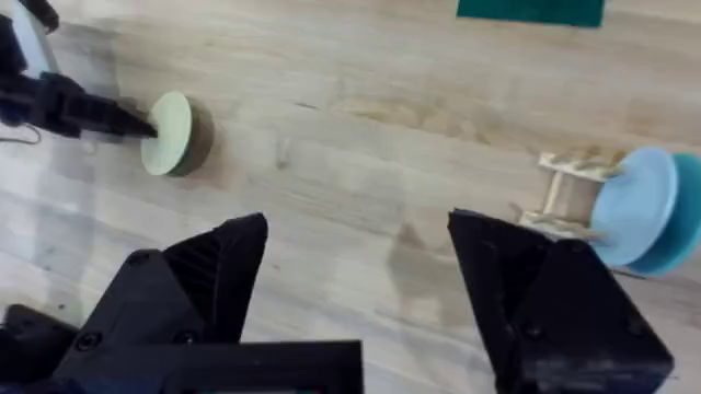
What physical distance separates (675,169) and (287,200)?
15.48 inches

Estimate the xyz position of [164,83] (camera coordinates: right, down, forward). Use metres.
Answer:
(-0.273, -0.154, 0.573)

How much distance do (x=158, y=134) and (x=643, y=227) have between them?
0.564m

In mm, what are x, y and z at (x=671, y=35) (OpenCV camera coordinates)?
(346, -171, 437)

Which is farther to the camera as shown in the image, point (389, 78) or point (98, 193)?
point (98, 193)

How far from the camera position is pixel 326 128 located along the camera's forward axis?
20.11 inches

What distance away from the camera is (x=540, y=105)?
0.457m

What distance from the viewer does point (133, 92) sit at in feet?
1.915

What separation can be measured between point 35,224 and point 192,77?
0.327 m

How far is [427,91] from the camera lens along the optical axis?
1.601 ft

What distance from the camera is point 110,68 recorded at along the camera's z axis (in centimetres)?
59.8

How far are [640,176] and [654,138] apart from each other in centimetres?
9.5

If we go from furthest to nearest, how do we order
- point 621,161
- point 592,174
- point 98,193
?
point 98,193 > point 592,174 > point 621,161

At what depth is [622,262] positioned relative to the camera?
1.122ft

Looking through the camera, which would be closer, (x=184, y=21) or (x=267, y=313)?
(x=267, y=313)

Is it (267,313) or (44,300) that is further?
(44,300)

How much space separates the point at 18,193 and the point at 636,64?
2.802 feet

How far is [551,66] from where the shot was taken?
46.0cm

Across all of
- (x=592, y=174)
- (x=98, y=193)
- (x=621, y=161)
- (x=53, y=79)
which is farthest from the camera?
(x=98, y=193)

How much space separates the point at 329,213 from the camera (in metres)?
0.497

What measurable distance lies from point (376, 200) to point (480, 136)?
14.4cm

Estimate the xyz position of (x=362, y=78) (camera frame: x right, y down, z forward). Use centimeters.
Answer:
(0.8, -14.4, 50.8)

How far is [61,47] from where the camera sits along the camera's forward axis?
62.2 centimetres
